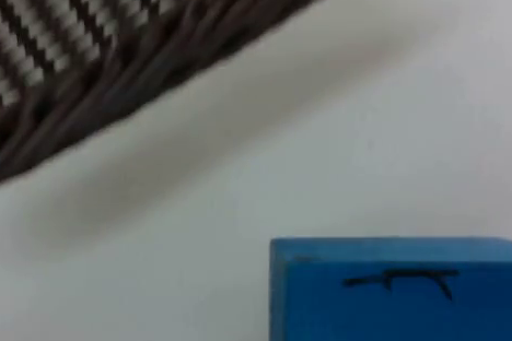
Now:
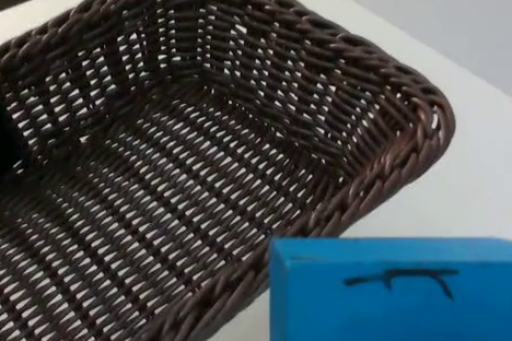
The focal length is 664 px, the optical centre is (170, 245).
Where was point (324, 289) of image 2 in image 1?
moved
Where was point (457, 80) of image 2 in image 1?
out of view
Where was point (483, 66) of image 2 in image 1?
out of view
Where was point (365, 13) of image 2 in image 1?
out of view
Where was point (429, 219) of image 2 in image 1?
out of view
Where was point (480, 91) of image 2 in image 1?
out of view
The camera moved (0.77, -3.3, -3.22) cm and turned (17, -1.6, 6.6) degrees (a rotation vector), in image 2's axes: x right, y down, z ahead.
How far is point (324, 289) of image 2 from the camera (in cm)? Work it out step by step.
In image 1: it moved, so can't triangulate
Depth ≈ 10.9 cm
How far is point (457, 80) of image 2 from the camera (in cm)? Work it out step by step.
In image 1: out of view, so can't triangulate
Depth ≈ 67.6 cm
